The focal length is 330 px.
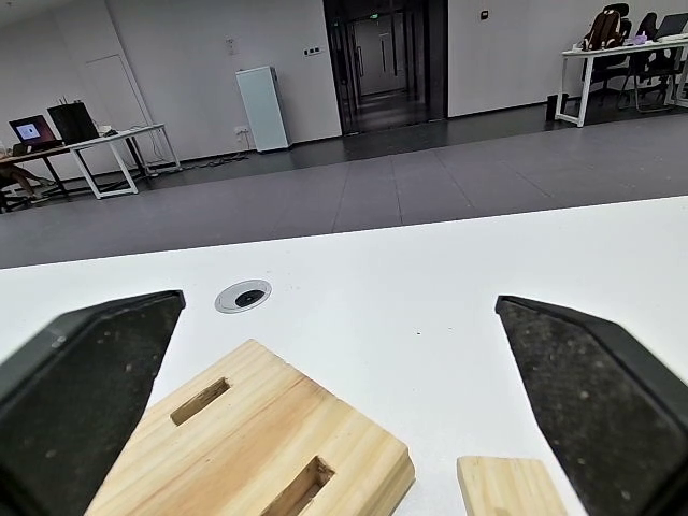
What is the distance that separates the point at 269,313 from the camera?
0.31 m

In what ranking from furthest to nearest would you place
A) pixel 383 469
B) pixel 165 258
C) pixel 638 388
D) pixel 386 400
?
pixel 165 258 > pixel 386 400 > pixel 383 469 > pixel 638 388

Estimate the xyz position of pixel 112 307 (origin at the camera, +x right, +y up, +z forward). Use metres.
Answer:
(-0.049, -0.006, 0.070)

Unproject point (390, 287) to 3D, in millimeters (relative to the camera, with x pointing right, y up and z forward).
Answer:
(46, -9, 310)

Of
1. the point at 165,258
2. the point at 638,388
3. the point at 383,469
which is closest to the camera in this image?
the point at 638,388

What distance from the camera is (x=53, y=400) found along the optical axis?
0.167 ft

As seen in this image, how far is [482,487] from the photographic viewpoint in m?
0.14

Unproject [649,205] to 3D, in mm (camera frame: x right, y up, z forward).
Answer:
(345, 81, 364)

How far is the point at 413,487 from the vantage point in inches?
6.08

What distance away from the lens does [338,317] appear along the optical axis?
0.28 metres

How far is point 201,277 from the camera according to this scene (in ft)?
1.27

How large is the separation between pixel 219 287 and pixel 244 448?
0.23 metres

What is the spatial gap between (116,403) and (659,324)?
0.994ft

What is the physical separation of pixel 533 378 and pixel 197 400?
190 mm

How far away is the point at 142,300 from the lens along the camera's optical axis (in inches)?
3.17

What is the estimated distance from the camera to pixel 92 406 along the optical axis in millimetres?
60

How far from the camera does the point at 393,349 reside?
0.24 m

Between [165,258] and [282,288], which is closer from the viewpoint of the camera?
[282,288]

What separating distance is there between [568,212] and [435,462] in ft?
1.15

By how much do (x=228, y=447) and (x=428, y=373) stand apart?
0.419ft

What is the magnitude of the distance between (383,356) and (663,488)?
0.19 m
